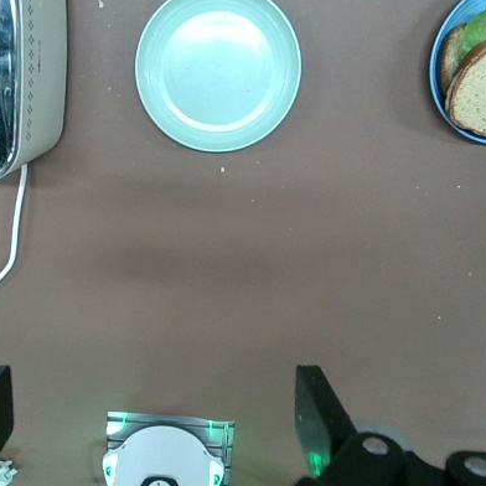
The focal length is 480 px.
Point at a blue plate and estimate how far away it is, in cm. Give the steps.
Position in the image: (220, 52)
Edge pixels: (135, 67), (300, 67)
Apparent size = 300 - 135 = 165 px
Physical size ≈ 19.9 cm
Distance = focal length × physical size / apparent size = 480 × 19.9 / 165 = 57.9 cm
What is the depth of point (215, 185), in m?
0.638
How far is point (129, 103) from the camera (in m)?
0.612
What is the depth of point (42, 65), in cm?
49.7
